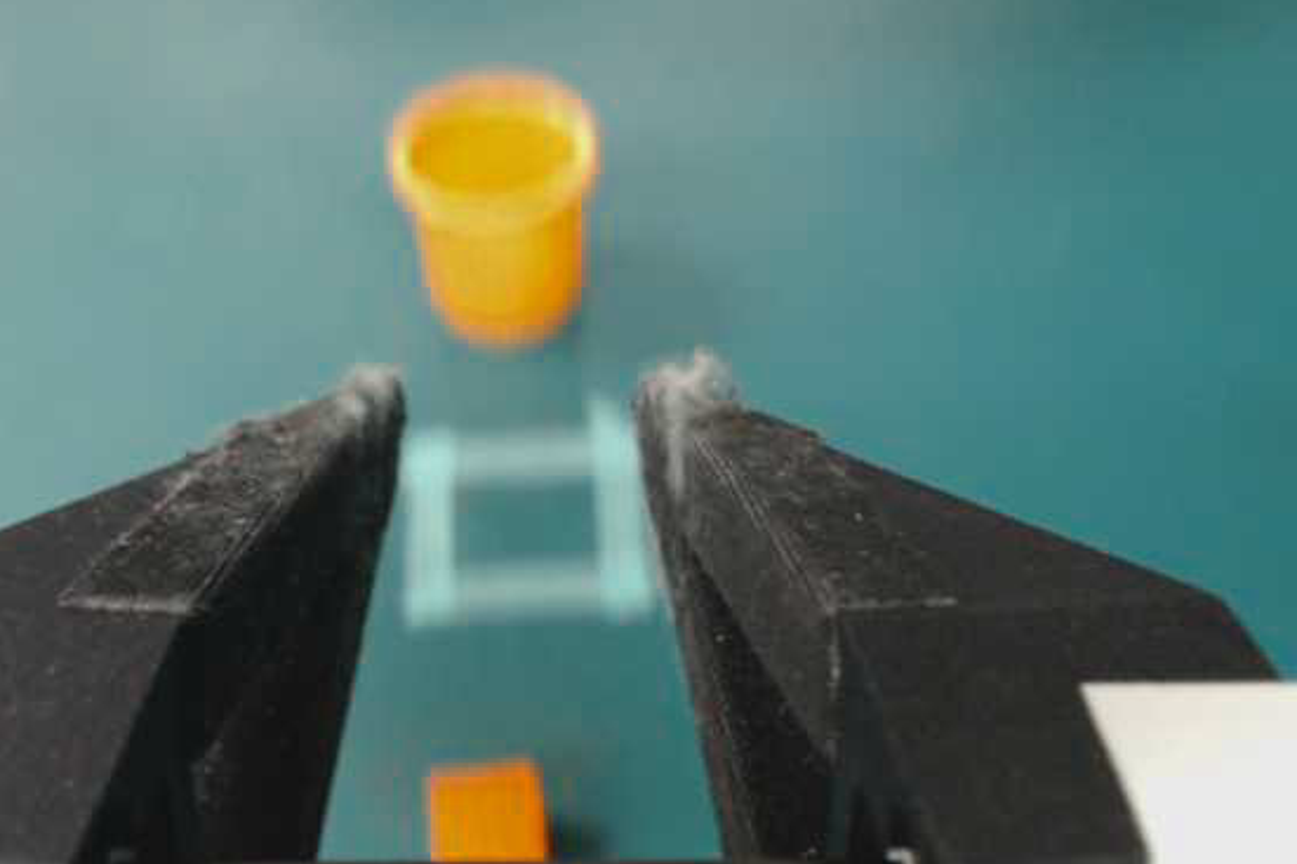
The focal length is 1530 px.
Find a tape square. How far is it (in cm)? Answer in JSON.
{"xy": [523, 526], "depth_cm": 43.7}
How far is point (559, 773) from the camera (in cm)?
38.2
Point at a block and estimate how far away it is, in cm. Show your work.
Position in the image: (486, 811)
Edge pixels: (429, 811), (547, 811)
Span in the image = 547 - 429 = 118 px
Actual span ≈ 2.6 cm
Distance from the camera = focal length * actual span / span in the image = 1530 * 2.6 / 118 = 33.7 cm
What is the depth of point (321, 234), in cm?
52.8
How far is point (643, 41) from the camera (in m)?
0.602
